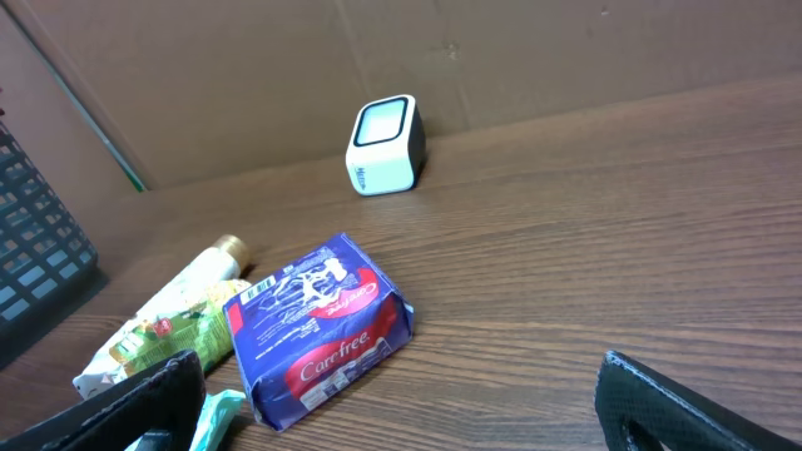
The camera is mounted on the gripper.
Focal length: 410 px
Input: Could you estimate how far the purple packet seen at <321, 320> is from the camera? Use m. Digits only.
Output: 0.295
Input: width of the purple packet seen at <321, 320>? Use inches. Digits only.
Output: 4.8
